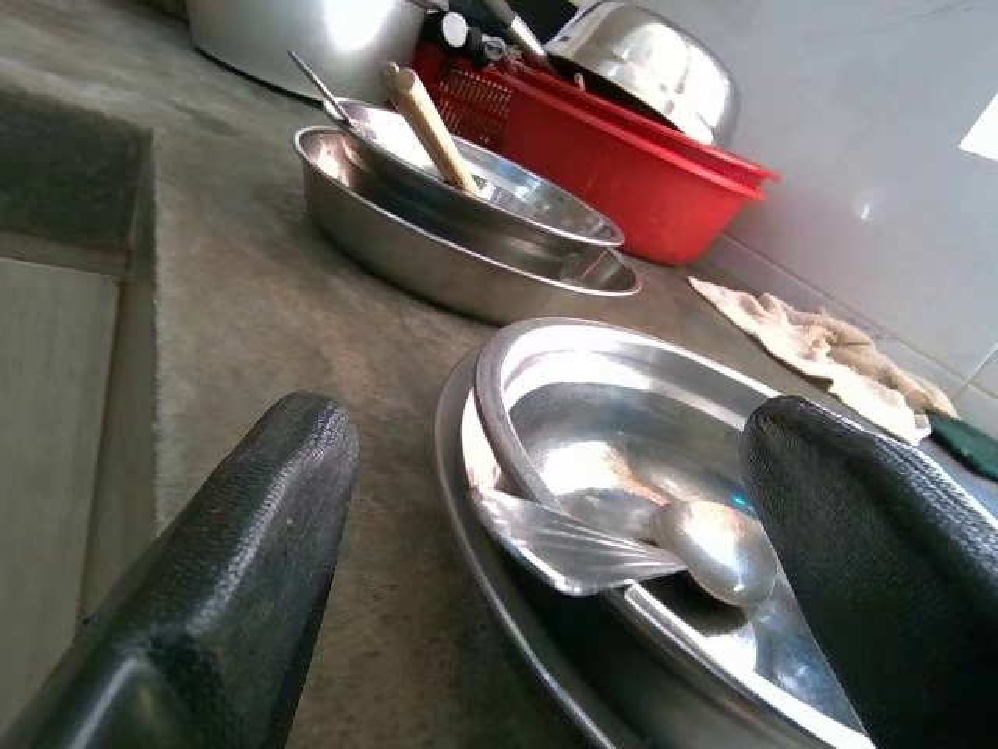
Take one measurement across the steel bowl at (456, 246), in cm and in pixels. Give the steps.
True size ≈ 14.2 cm
Opposite edges: (305, 180), (599, 308)
Size in the image = sqrt((599 - 305)^2 + (308 - 180)^2) = 321 px
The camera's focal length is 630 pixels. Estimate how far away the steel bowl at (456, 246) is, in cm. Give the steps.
Depth = focal length * true size / size in the image = 630 * 14.2 / 321 = 27.9 cm
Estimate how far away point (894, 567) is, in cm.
6.8
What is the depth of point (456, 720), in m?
0.115
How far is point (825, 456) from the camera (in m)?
0.081
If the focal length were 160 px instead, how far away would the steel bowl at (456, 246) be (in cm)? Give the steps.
Depth = focal length * true size / size in the image = 160 * 14.2 / 321 = 7.1 cm
